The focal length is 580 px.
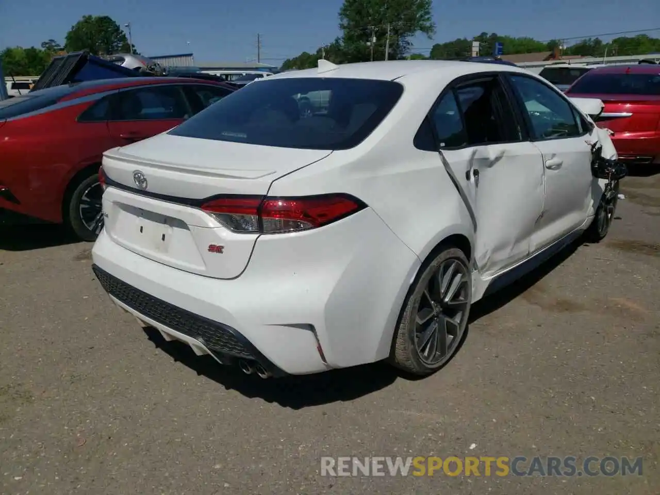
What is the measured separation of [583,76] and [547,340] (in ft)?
23.5

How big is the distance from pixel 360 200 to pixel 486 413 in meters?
1.23

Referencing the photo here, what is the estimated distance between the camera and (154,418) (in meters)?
2.78

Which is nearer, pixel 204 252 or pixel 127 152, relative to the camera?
pixel 204 252

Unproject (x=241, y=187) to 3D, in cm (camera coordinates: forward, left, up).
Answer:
(231, 35, 24)

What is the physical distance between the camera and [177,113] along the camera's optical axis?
5.93 m

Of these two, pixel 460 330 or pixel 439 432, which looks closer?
pixel 439 432

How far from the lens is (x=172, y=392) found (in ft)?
9.82

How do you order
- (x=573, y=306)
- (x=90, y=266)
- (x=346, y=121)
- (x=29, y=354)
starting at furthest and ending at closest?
(x=90, y=266) → (x=573, y=306) → (x=29, y=354) → (x=346, y=121)

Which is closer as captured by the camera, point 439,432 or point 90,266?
point 439,432

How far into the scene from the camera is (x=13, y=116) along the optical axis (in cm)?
490

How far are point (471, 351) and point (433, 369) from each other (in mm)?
428

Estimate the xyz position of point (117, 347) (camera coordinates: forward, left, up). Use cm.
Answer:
(345, 125, -59)

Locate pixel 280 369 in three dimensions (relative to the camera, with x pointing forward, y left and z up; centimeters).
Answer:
(248, 21, -52)

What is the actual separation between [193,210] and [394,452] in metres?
1.35

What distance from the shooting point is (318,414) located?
2.81m

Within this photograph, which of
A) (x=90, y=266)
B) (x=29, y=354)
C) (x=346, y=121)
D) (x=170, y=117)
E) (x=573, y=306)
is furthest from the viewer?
(x=170, y=117)

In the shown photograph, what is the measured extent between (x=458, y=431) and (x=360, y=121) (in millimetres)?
1514

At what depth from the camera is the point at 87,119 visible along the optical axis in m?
5.17

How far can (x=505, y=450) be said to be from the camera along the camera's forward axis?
2547mm

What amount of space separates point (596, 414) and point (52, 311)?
3.38 m

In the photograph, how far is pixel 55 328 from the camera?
3.70 m

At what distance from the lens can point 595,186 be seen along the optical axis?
15.7 feet
